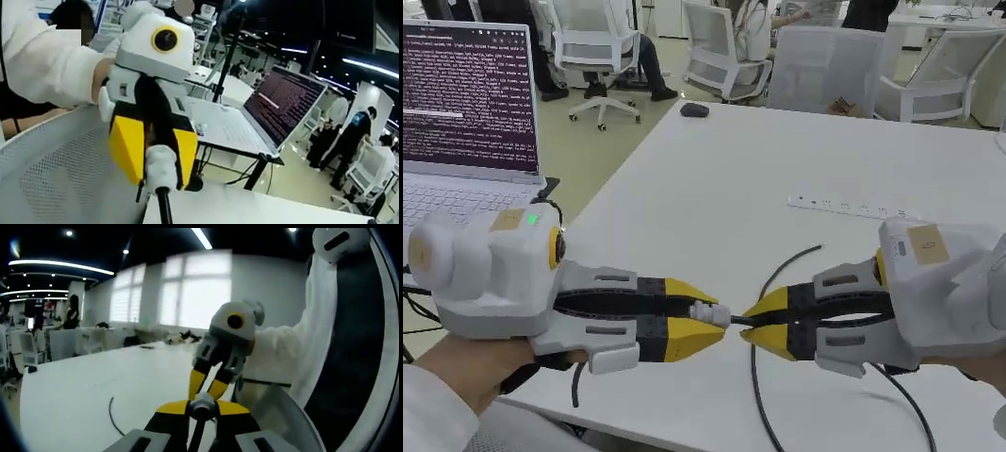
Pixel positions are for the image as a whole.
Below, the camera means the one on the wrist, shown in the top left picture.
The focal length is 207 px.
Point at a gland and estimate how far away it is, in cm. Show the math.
Pixel: (157, 168)
Opposite edges: (145, 168), (176, 168)
Size in the image = 176 − 145 = 31 px
True size ≈ 1.9 cm
Distance = focal length × true size / size in the image = 207 × 1.9 / 31 = 12.7 cm
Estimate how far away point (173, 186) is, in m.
0.125
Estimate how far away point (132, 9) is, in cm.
18.8
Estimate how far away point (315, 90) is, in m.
0.463
